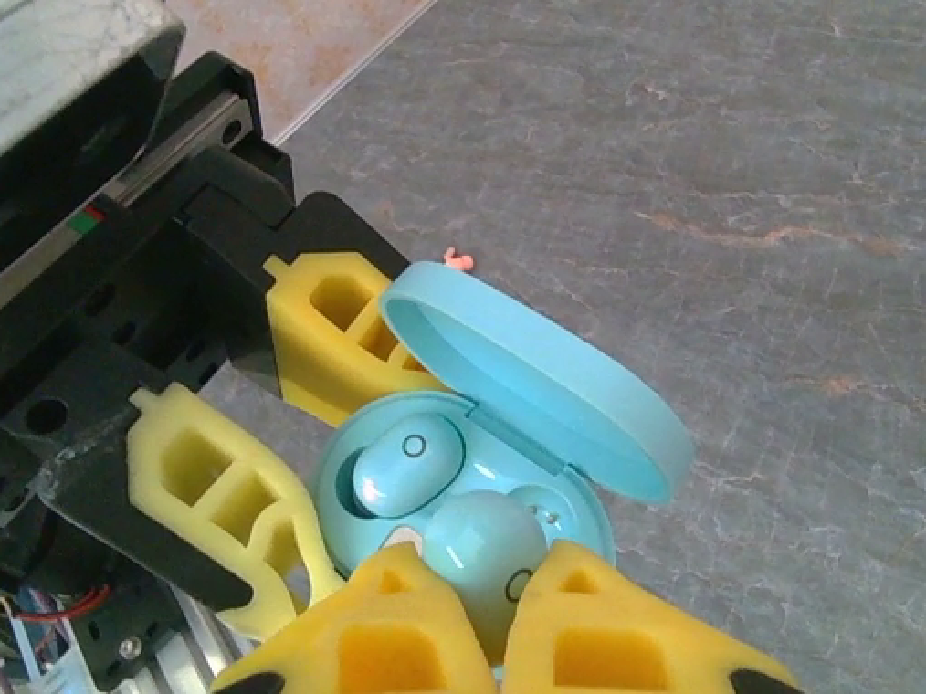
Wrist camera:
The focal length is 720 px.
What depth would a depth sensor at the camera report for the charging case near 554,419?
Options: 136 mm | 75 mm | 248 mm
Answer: 136 mm
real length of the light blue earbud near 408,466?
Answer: 21 mm
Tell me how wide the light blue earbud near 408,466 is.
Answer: 15 mm
